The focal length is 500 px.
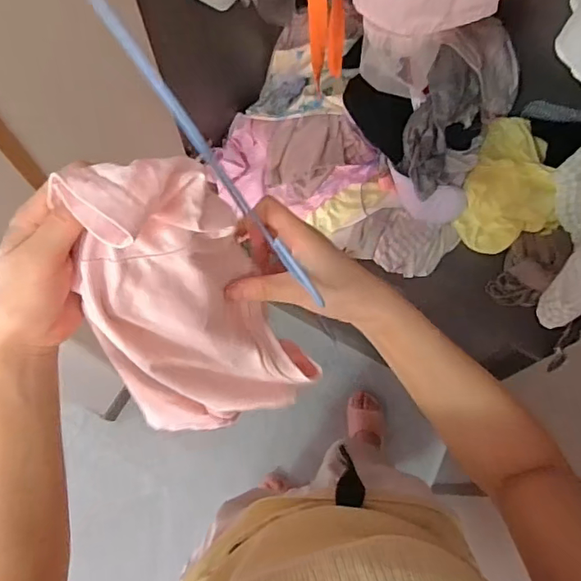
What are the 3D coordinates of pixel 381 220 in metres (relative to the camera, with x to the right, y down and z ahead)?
(0.192, -0.147, 1.053)

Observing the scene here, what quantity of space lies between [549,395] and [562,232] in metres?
0.321

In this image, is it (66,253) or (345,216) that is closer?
(66,253)

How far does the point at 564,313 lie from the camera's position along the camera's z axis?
86.7 centimetres

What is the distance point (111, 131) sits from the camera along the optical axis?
2.210ft

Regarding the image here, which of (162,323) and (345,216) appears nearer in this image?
(162,323)

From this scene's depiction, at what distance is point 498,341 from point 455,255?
0.199 meters

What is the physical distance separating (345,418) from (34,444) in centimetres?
119.8

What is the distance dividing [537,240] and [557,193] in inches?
4.16

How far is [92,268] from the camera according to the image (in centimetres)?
31.4

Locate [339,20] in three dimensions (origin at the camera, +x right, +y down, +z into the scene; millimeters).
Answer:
(75, -417, 774)

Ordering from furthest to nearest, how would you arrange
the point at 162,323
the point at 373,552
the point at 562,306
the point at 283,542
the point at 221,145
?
the point at 221,145 → the point at 562,306 → the point at 283,542 → the point at 162,323 → the point at 373,552

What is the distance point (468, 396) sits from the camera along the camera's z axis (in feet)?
1.355

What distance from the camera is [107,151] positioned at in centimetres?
68.6

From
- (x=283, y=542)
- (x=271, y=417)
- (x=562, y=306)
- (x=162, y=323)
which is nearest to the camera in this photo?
(x=162, y=323)

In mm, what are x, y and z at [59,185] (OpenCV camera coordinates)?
(-133, -60, 290)

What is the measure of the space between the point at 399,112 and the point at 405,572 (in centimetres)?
86.0

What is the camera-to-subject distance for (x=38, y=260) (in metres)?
0.301

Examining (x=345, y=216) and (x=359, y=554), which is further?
(x=345, y=216)

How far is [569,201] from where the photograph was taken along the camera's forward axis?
37.94 inches

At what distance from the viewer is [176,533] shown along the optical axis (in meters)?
1.384

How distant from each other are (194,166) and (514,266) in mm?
868

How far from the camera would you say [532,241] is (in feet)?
3.198
